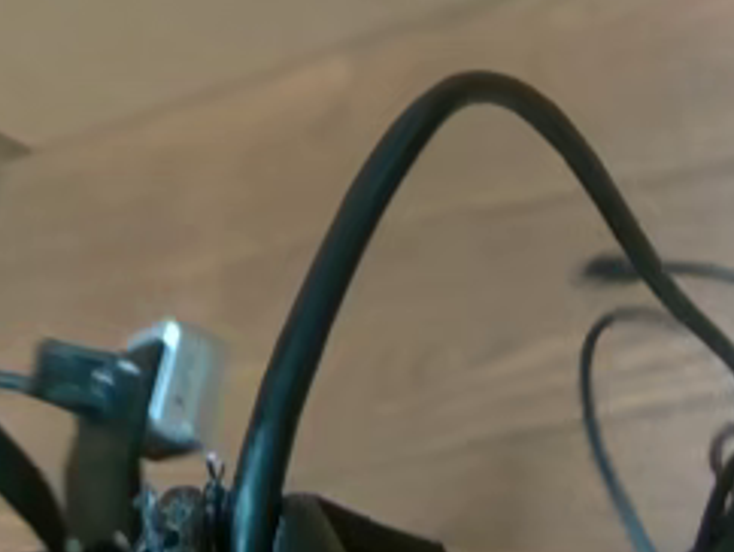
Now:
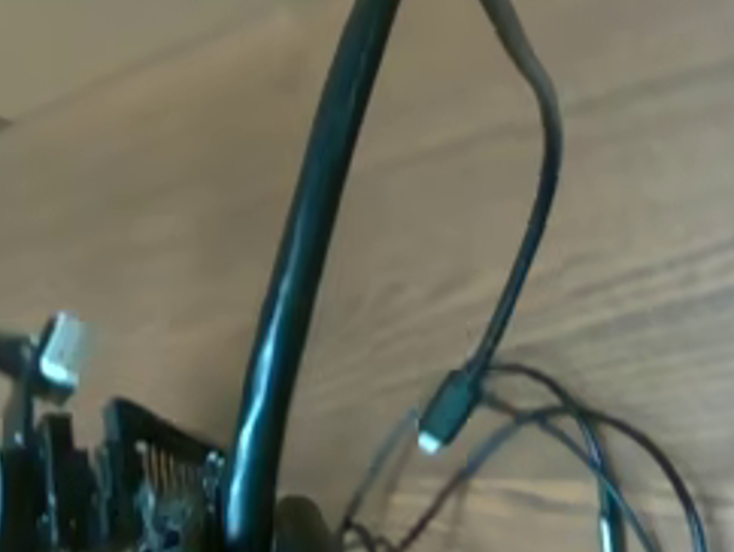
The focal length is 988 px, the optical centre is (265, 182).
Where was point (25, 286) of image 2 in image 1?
[35, 318]
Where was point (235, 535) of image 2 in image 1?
on the gripper
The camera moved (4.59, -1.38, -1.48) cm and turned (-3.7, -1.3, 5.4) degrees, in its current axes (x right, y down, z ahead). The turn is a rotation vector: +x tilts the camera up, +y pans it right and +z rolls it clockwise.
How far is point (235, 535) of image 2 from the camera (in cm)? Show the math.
In image 1: it moves with the camera, so can't triangulate
Depth by eye ≈ 8.2 cm
